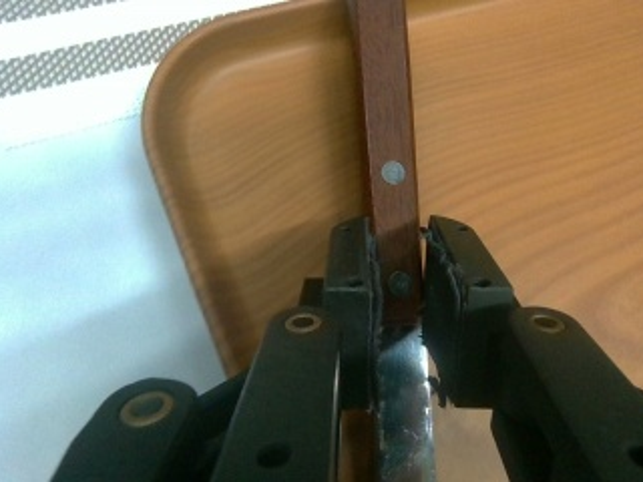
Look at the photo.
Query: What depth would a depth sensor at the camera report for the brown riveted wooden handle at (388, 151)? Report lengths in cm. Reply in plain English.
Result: About 8.8 cm.
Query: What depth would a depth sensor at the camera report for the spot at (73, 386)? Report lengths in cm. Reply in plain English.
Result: About 11.2 cm.
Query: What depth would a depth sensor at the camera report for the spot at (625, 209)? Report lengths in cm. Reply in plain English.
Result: About 13.4 cm.
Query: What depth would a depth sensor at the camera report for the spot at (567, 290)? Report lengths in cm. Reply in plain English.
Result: About 12.6 cm.
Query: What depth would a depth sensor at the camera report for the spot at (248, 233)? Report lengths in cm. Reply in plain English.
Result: About 12.0 cm.
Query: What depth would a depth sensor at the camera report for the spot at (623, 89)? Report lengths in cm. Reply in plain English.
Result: About 14.4 cm.
